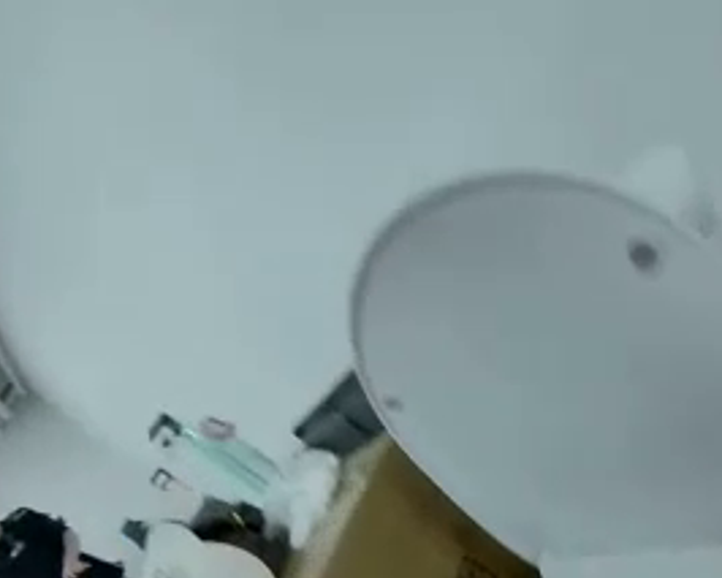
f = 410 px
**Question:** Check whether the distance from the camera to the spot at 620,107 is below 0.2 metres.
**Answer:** no

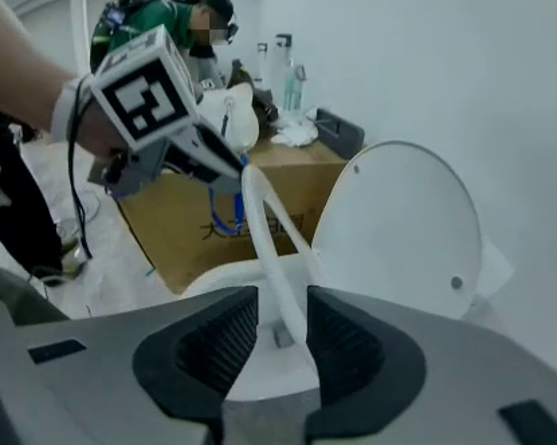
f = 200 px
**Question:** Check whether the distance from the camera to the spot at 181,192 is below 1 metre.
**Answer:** yes

